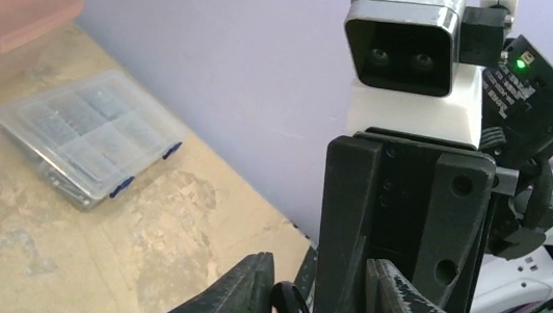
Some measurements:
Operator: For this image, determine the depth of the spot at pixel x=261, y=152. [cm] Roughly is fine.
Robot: 80 cm from the camera.
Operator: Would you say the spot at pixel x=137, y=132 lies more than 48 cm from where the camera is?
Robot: yes
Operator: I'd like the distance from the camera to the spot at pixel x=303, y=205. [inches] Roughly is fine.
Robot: Looks like 32 in.
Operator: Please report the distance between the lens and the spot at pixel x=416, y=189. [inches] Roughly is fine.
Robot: About 7 in from the camera.
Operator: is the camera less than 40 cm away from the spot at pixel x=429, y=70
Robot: yes
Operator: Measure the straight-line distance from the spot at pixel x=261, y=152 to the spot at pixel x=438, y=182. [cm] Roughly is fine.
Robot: Close to 64 cm.
